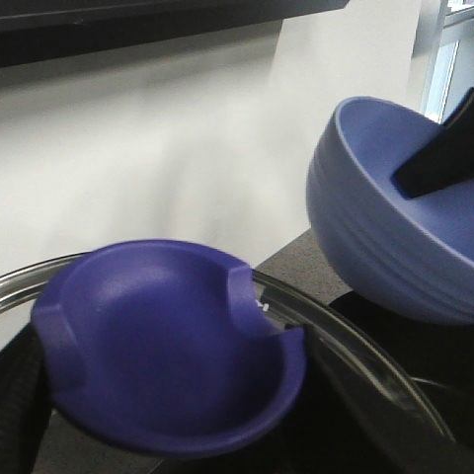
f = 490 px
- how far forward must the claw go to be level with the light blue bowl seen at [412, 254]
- 10.3 cm
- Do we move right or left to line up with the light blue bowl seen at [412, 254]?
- right
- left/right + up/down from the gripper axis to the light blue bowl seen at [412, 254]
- right by 11.1 cm, then down by 2.2 cm
